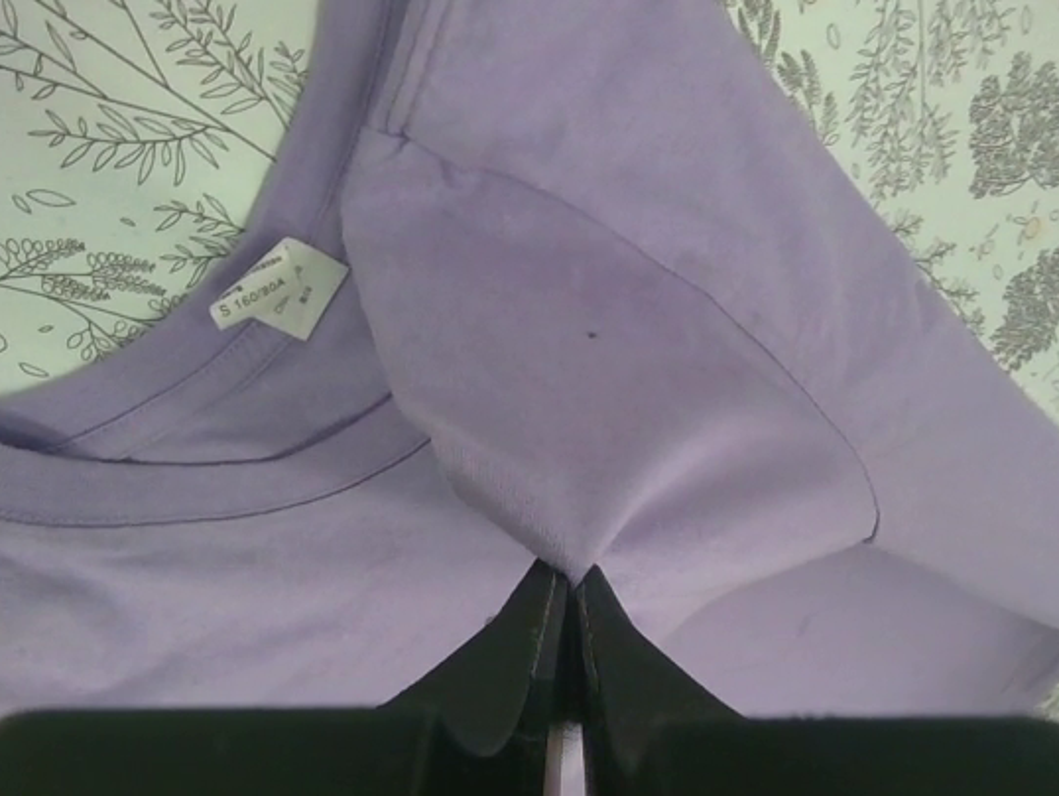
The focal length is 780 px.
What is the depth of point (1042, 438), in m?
0.392
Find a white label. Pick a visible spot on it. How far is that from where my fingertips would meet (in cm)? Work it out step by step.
Where the fingertips would meet: pixel (566, 573), depth ~ 14.9 cm
White label: pixel (294, 284), depth ~ 20.9 cm
Forward = object depth - fingertip depth = 20.9 - 14.9 = 6.0 cm
Right of the fingertips ~ -7.4 cm
Down from the fingertips ~ -7.1 cm
Straight-line distance = sqrt(forward**2 + right**2 + down**2) = sqrt(6.0**2 + (-7.4)**2 + (-7.1)**2) = 11.9 cm
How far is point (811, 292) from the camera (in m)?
0.284
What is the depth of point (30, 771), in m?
0.031
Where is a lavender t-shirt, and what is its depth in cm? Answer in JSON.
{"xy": [581, 418], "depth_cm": 20.6}
